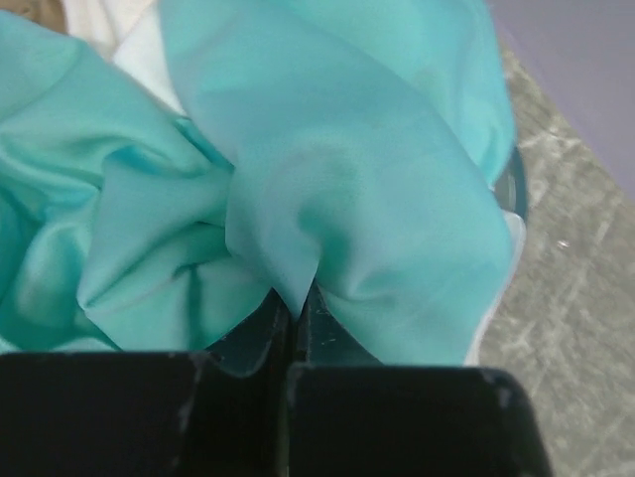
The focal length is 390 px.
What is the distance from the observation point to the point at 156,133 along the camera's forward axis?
5.72 inches

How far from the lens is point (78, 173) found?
148 mm

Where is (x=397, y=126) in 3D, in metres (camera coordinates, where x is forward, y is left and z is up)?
(0.151, -0.032, 0.044)

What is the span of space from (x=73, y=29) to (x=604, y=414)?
58.9 cm

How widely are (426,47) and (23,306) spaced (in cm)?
19.4

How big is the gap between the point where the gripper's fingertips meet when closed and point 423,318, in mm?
55

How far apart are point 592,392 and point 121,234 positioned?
1.675ft

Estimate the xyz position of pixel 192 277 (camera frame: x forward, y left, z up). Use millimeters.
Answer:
(150, 48, -14)

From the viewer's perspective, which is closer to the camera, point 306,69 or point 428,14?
point 306,69

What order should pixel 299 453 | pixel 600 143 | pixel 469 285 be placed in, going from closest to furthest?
pixel 299 453 < pixel 469 285 < pixel 600 143

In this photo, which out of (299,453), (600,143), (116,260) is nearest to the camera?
(299,453)

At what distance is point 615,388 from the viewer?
1.454 ft

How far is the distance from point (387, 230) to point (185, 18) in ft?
0.361

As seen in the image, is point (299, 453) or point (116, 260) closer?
point (299, 453)

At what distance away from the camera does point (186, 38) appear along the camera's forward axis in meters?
0.145

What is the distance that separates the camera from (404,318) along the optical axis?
0.160 meters

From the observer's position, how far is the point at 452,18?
0.586ft

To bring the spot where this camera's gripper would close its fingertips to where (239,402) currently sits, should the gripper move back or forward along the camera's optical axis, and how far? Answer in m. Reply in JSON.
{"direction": "back", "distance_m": 0.101}

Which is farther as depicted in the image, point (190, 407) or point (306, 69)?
point (306, 69)

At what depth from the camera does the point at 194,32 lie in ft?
0.473

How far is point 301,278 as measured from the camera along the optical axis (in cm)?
13.6

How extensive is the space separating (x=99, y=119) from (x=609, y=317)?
1.679 ft

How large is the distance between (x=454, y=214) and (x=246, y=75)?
0.098 meters

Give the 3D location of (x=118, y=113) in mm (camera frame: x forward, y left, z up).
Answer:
(142, 73, 47)

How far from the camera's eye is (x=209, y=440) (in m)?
0.040

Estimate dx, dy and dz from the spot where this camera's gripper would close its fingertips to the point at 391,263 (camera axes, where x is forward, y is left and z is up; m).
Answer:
(0.001, -0.035, 0.009)

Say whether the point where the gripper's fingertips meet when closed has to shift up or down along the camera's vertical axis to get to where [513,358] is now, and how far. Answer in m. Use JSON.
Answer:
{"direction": "down", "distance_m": 0.099}
